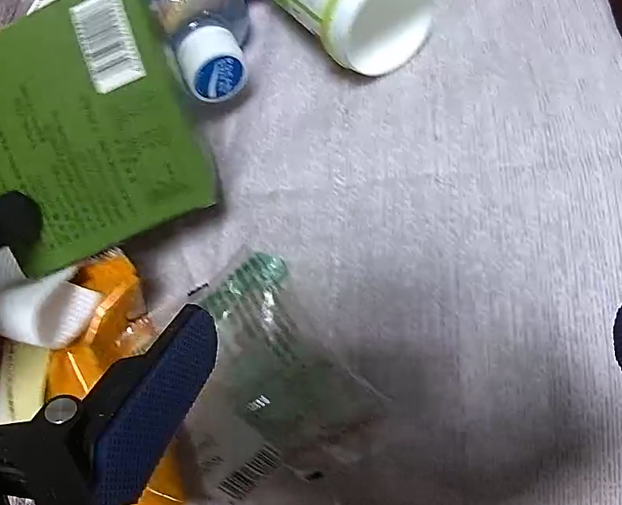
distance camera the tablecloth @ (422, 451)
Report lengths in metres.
0.160 metres
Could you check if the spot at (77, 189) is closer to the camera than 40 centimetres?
Yes
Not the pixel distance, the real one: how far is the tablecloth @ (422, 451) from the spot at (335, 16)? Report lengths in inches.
6.8 inches
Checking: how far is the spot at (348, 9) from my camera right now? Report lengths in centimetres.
17.6 centimetres
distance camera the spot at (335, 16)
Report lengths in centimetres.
18.1 centimetres
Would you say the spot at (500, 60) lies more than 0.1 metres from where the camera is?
Yes
